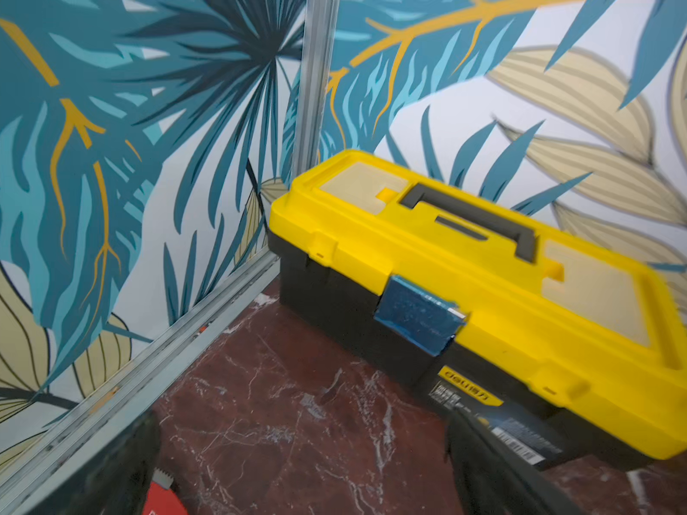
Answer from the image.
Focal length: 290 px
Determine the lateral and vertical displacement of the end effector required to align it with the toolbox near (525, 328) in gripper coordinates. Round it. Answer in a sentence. The gripper should go 7 inches to the right and 2 inches down.
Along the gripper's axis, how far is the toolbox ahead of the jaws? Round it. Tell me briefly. 4 inches along the approach axis.
